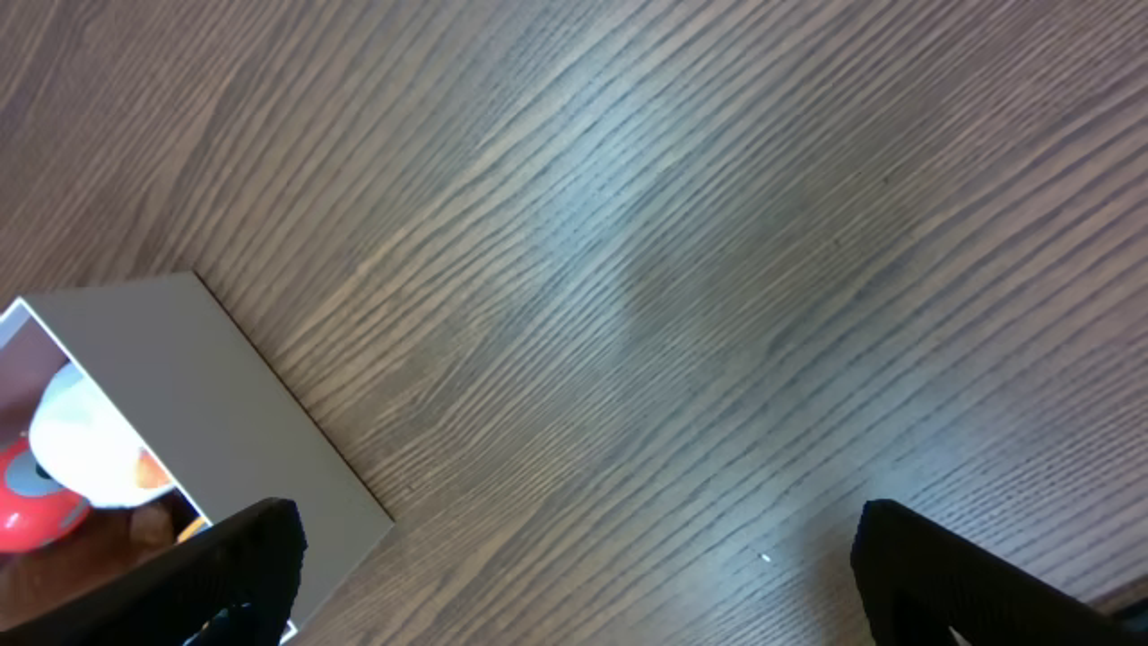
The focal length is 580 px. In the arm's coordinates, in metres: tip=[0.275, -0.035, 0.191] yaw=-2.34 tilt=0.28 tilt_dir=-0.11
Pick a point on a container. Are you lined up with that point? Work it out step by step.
Container: at (198, 395)
Spot straight below the gripper: (640, 307)
Gap right in the picture ≈ -0.215 m
Gap up in the picture ≈ -0.044 m
Picture right, in the arm's axes = (cos(yaw), sin(yaw)) = (cos(-2.34), sin(-2.34)) = (-0.696, -0.718)
Picture up, in the arm's axes = (-sin(yaw), cos(yaw)) = (0.718, -0.696)
Move = gap right × picture right + gap up × picture up = -0.215 × (-0.696, -0.718) + (-0.044) × (0.718, -0.696) = (0.118, 0.185) m
Goal = tip + move = (0.275, -0.035) + (0.118, 0.185) = (0.393, 0.150) m
Length of the move = √(0.118² + 0.185²) = 0.219 m
Lined up (within 0.02 m)? 0.219 ≥ 0.02, so no
